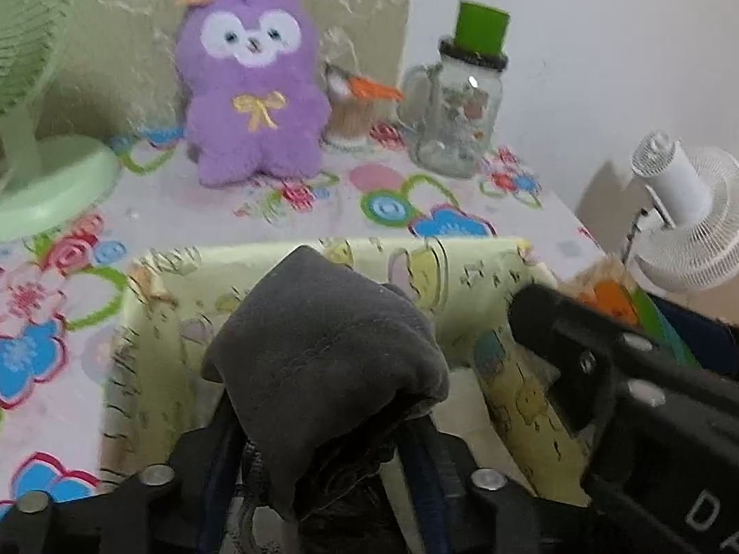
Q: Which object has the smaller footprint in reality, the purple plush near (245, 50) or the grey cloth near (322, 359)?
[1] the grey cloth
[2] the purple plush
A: [1]
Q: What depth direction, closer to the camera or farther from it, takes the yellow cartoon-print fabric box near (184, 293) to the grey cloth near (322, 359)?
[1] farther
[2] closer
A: [2]
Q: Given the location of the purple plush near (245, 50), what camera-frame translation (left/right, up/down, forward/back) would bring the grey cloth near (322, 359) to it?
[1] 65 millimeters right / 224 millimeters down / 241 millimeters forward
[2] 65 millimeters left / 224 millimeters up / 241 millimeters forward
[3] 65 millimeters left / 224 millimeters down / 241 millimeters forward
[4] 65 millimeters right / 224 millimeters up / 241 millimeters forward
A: [2]
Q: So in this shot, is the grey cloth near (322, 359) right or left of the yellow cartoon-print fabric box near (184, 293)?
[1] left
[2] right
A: [2]
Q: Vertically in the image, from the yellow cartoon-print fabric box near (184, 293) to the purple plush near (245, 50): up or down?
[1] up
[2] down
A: [1]
